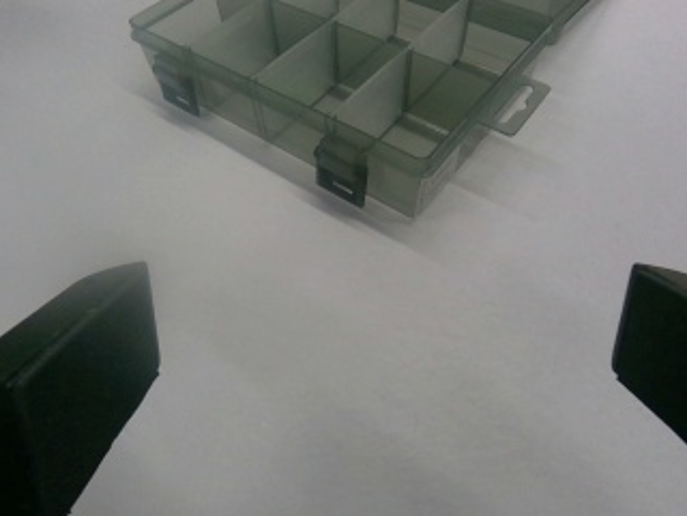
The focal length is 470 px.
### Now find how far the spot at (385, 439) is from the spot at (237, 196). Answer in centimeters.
My estimate is 13.8 cm.

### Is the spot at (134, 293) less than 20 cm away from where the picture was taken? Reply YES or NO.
YES

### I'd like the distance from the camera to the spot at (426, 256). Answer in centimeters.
I'd say 21.4 cm.

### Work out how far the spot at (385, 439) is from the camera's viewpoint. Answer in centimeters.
Close to 17.2 cm.

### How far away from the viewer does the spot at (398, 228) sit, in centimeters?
About 22.4 cm.

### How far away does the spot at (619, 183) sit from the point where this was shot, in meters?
It's about 0.233 m away.

